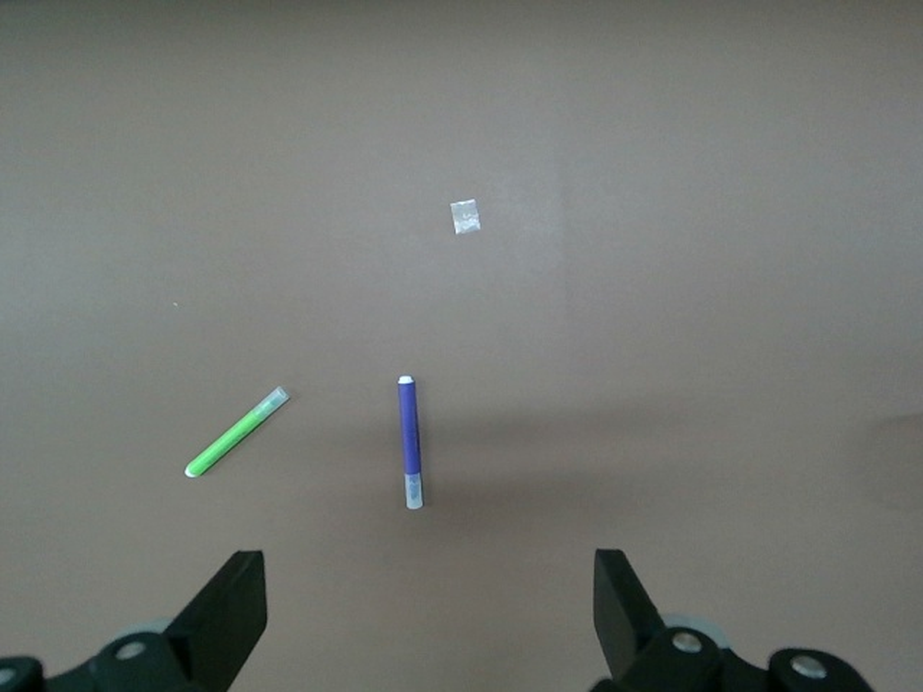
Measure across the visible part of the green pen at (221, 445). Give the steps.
True span ≈ 13.6 cm
Endpoints: (187, 475), (284, 392)
Span in pixels = √((284 - 187)² + (475 - 392)²) = 128 px
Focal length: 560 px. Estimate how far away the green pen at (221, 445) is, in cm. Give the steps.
Distance = focal length × true span / span in pixels = 560 × 13.6 / 128 = 59.5 cm
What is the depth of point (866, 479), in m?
0.530
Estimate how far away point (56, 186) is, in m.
0.555
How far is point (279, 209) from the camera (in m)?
0.543
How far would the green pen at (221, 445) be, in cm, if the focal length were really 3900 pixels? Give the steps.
Distance = focal length × true span / span in pixels = 3900 × 13.6 / 128 = 414.4 cm
